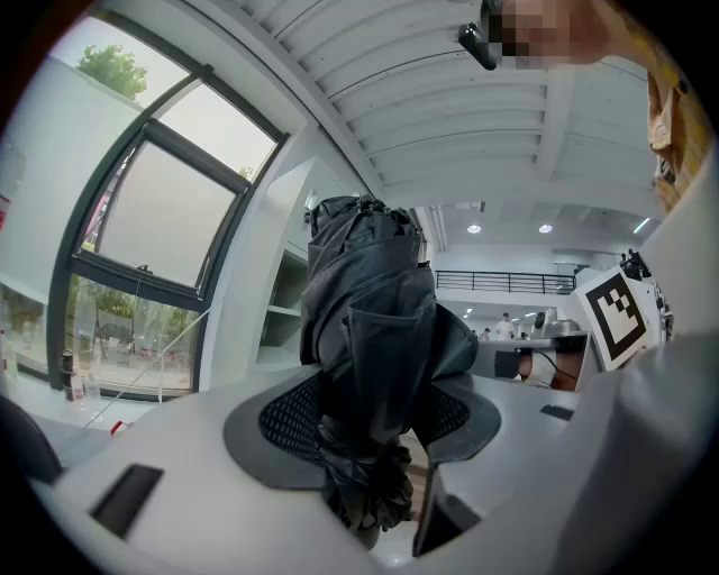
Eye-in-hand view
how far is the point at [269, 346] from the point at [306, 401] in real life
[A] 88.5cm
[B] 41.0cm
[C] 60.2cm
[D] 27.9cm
A
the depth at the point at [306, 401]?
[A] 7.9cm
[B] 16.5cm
A
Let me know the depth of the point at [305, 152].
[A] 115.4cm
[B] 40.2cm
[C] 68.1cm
A
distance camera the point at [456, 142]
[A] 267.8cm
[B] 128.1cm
B
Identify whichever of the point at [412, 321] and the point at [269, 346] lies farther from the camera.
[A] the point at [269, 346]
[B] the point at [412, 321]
A
